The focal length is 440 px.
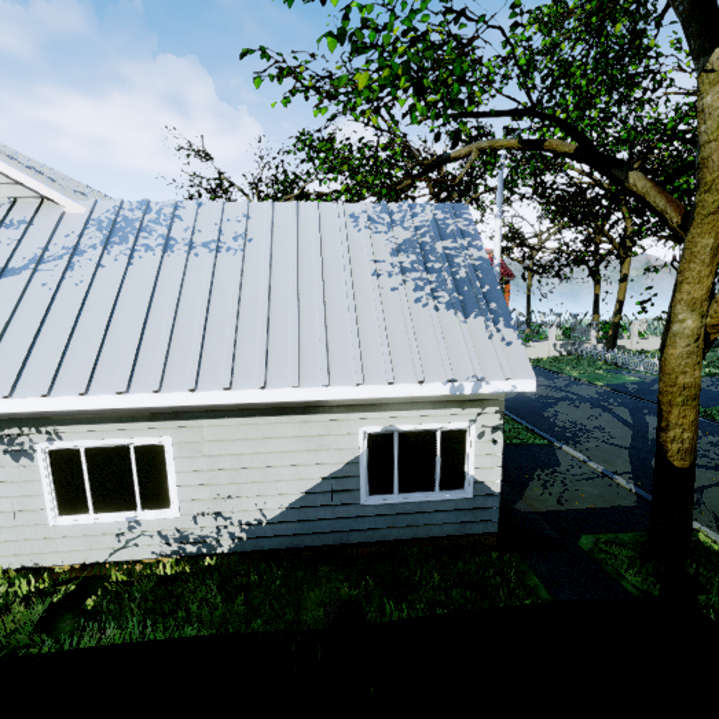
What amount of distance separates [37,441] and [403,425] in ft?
18.8

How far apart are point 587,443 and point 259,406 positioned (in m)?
11.5

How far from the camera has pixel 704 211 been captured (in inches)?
245

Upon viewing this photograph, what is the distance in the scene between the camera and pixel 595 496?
1007 centimetres

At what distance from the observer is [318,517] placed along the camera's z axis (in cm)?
741

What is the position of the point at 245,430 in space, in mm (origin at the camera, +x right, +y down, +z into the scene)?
(-1845, 1163, 7082)

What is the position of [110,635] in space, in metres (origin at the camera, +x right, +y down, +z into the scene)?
(-3.23, 3.59, 5.55)

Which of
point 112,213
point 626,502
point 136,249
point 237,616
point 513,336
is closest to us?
point 237,616

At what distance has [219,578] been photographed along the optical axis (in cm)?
681

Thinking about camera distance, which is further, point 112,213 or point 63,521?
point 112,213

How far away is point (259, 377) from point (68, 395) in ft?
8.75

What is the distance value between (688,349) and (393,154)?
10.6 meters

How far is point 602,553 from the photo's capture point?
772cm

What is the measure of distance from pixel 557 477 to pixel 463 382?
615 cm

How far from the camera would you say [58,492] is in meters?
6.96

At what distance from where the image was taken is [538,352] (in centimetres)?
3269

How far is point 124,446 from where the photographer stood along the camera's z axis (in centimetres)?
697

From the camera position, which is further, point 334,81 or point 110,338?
point 334,81

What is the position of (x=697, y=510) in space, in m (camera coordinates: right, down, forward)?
(7.50, 3.35, 9.49)

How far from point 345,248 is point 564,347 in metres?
28.8

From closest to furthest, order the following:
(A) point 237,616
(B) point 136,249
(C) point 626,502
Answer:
1. (A) point 237,616
2. (B) point 136,249
3. (C) point 626,502

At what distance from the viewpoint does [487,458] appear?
760cm

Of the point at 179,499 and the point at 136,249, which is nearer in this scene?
the point at 179,499
